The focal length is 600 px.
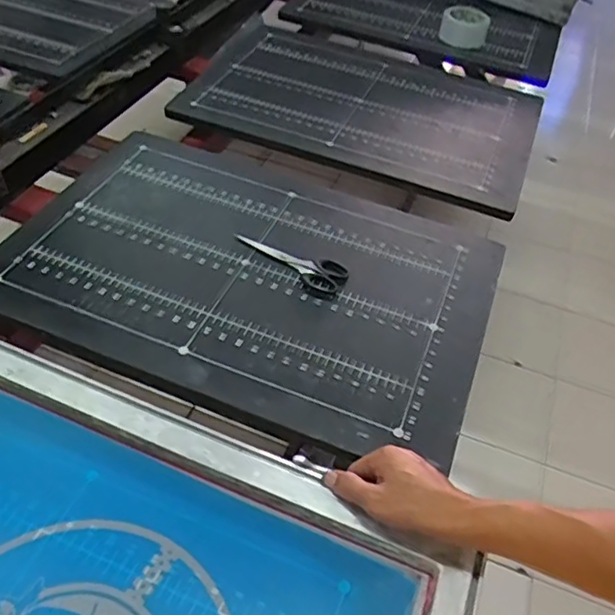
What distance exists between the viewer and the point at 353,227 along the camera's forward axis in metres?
0.846

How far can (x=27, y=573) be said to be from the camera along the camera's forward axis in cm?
49.4

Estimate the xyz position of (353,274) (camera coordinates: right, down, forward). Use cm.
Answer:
(5.9, -4.2, 77.0)

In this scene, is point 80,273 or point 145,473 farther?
point 80,273

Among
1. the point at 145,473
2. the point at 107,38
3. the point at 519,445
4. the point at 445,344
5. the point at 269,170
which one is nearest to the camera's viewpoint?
the point at 145,473

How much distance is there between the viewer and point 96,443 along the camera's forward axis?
0.570 meters

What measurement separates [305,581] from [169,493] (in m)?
0.145

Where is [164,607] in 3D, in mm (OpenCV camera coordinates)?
(-117, 245, 487)

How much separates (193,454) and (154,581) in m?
0.110

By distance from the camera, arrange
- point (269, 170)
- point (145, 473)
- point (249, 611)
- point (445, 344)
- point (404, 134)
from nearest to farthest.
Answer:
point (249, 611), point (145, 473), point (445, 344), point (269, 170), point (404, 134)

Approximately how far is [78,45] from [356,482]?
3.374ft

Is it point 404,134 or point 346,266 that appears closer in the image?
point 346,266

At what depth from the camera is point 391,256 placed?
2.663ft

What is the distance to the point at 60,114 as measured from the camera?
38.81 inches

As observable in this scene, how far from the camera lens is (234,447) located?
563 millimetres

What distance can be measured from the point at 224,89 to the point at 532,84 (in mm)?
631

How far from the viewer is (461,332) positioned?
0.729 meters

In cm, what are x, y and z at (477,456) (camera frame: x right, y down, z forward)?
(45.9, 40.4, 161.3)

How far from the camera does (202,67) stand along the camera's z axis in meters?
1.207

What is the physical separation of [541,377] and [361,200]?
3.757ft

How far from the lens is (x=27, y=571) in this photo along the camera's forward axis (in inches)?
19.45

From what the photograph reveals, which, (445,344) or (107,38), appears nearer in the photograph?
(445,344)

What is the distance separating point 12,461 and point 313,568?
0.290m
